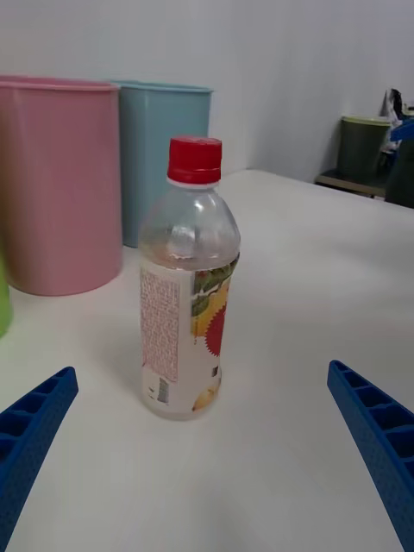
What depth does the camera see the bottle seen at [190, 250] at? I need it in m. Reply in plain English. Around 0.197m.
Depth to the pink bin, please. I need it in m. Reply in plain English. The depth is 0.339m.
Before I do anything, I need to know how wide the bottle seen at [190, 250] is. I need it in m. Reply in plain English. Close to 0.058m.
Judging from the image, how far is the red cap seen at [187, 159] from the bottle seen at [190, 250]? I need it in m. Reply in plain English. Looks like 0.050m.
